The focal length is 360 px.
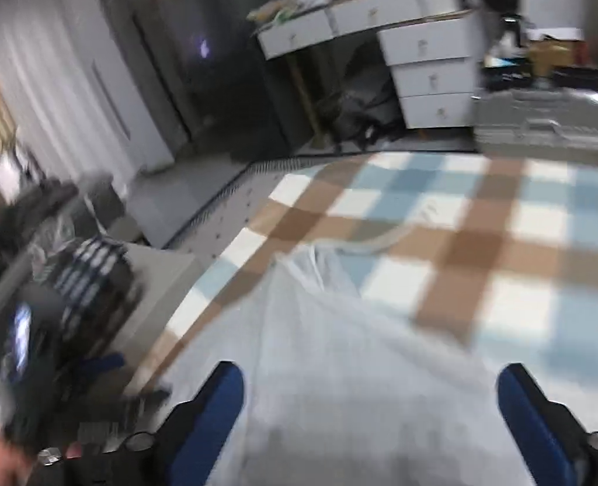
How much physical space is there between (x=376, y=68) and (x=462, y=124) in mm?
530

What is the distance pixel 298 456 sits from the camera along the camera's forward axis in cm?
23.4

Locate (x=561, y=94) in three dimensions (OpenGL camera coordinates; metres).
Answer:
(0.724, 0.452, -0.771)

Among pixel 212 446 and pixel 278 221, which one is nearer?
pixel 212 446

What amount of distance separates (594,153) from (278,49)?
1.33 meters

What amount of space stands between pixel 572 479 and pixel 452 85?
142.2 cm

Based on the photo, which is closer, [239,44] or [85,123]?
[239,44]

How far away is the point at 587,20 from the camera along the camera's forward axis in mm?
930

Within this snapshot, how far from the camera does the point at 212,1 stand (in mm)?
1430

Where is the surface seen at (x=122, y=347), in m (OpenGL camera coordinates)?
(-0.230, -0.125, -0.406)

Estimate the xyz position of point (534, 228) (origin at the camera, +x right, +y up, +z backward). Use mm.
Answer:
(252, 19, -331)

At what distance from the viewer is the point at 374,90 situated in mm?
1501

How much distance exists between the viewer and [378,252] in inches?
16.11

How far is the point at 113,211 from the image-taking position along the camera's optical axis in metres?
1.68

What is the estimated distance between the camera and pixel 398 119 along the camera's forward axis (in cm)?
153.5

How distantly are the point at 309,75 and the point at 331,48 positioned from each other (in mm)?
208

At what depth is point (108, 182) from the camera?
5.378ft

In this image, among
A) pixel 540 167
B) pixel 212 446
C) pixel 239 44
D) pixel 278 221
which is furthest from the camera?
pixel 239 44

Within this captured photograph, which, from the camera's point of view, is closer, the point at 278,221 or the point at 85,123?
the point at 278,221

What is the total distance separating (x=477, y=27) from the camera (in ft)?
3.62

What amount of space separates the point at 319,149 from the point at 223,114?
2.100 ft

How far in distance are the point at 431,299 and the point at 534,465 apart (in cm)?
26.6

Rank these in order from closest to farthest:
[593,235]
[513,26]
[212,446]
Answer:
[212,446] → [593,235] → [513,26]
